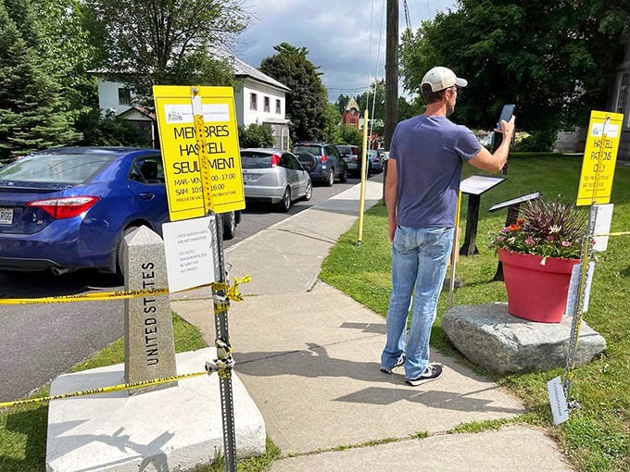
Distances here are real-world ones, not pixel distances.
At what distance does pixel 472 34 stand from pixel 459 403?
18038 millimetres

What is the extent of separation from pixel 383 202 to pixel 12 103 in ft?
41.9

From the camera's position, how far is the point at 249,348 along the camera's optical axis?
3.93 m

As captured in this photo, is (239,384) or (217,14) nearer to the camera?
(239,384)

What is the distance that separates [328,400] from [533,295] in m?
1.71

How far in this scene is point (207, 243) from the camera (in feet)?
6.84

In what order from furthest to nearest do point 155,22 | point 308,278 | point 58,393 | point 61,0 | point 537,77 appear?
1. point 61,0
2. point 155,22
3. point 537,77
4. point 308,278
5. point 58,393

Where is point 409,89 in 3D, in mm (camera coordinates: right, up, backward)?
(5364, 8377, -27203)

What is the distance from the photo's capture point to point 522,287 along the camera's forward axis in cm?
359

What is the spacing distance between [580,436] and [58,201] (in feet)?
16.0

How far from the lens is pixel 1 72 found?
593 inches

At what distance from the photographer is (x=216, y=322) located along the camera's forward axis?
214 cm

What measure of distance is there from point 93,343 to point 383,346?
2.47m

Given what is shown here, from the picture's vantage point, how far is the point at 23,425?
278 cm

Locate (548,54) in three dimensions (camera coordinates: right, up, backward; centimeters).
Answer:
(875, 681, -1784)

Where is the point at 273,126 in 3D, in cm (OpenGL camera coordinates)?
(-349, 928, -4031)

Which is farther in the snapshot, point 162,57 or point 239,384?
point 162,57

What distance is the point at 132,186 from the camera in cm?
562

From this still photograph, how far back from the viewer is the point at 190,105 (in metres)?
2.02

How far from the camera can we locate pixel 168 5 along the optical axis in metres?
19.6

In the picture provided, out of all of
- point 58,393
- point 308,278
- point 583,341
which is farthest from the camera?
point 308,278

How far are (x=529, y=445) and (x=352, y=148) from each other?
80.2ft

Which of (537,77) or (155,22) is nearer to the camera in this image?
(537,77)
